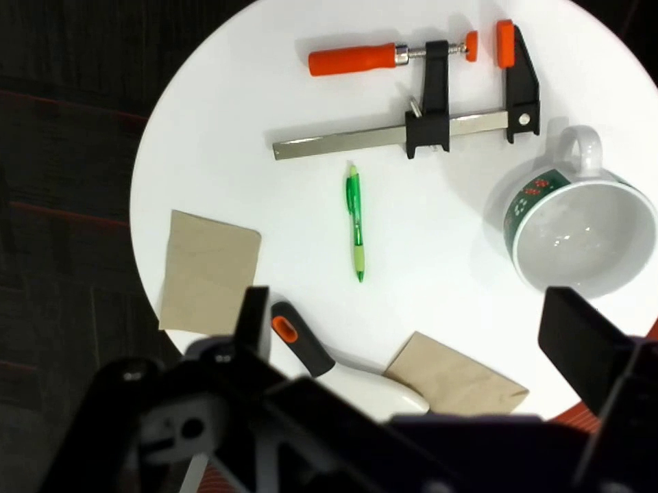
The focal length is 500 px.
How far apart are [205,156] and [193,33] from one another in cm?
69.4

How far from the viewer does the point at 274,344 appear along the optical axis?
0.63m

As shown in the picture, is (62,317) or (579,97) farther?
(62,317)

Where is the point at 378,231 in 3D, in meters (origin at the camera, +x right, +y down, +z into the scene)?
(0.054, -0.017, 0.557)

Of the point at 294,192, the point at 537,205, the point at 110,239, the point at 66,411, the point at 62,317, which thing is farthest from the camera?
the point at 66,411

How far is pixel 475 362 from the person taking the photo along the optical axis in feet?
2.08

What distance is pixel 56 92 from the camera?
3.855 feet

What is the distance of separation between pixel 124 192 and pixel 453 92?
1025 millimetres

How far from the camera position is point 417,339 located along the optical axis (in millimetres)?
625

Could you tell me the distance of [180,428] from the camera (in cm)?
11.1

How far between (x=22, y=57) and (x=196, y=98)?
0.92 meters

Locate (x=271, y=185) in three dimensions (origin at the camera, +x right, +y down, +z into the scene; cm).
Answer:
(-6.2, -6.5, 53.9)

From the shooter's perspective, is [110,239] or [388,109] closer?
[388,109]

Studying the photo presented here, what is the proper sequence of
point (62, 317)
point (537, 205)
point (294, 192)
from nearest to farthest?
point (537, 205)
point (294, 192)
point (62, 317)

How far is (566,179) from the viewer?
43.9 cm

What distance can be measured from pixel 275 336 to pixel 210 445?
519 millimetres

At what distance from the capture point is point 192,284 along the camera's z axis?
1.960ft

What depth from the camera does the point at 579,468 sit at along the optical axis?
79mm

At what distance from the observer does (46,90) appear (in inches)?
46.28

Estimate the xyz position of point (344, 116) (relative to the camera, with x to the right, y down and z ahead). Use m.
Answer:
(0.015, -0.128, 0.496)

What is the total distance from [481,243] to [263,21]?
0.32m

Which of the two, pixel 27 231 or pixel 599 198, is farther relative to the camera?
pixel 27 231

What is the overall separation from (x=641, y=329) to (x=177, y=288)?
54.7cm
